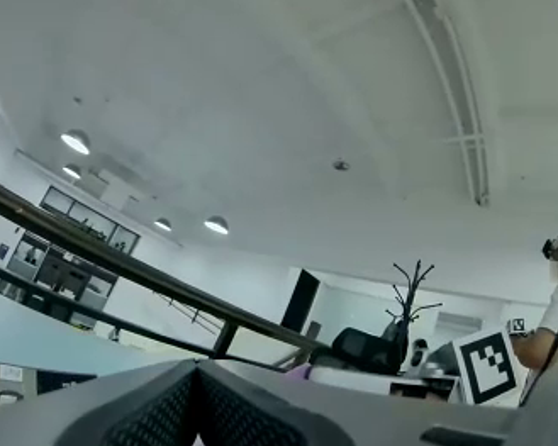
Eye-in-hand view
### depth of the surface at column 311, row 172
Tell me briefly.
3.84 m or so.

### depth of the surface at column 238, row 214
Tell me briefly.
5.26 m or so.

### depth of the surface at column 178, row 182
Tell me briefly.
4.92 m or so.

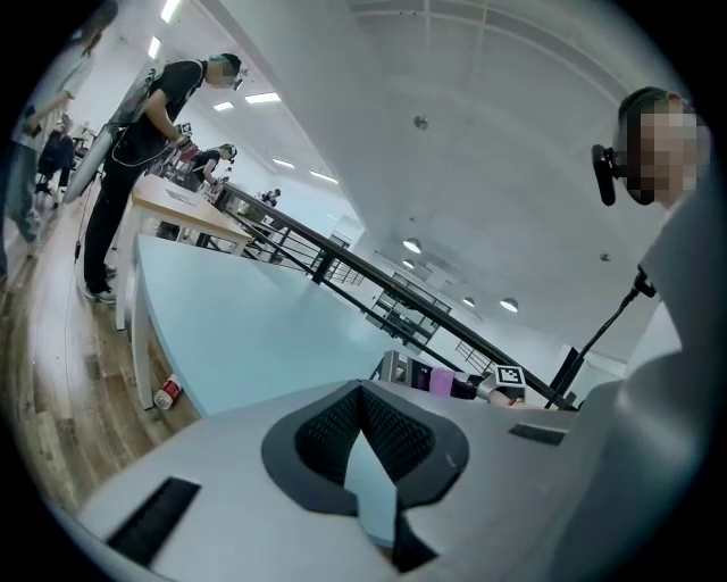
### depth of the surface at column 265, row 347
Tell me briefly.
0.28 m or so.

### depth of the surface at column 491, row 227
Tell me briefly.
2.90 m or so.

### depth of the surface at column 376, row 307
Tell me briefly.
7.73 m or so.

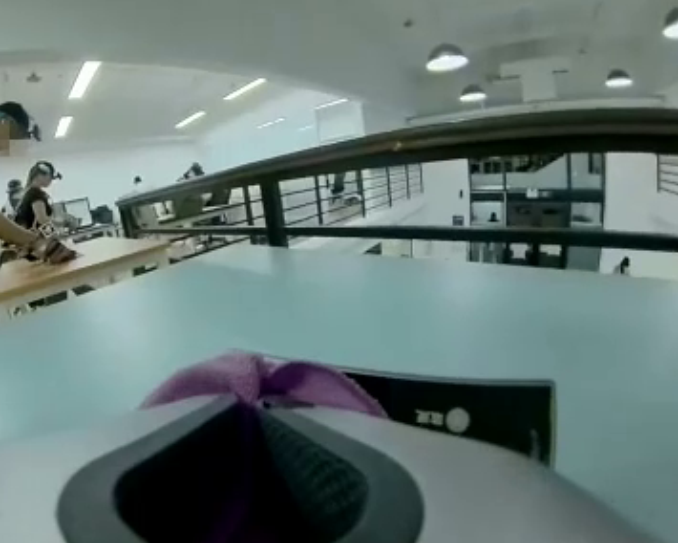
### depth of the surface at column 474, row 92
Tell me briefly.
4.82 m or so.

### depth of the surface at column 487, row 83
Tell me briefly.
4.75 m or so.

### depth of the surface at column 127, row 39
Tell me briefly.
1.32 m or so.

